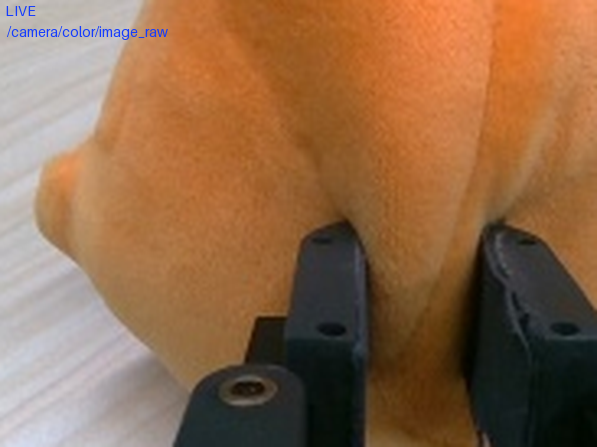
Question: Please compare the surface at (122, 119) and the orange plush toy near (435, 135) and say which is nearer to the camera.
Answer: The orange plush toy near (435, 135).

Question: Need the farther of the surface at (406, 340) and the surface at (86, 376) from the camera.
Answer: The surface at (86, 376).

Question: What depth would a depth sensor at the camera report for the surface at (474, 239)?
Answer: About 94 mm.

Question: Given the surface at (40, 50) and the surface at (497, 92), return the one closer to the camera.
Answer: The surface at (497, 92).

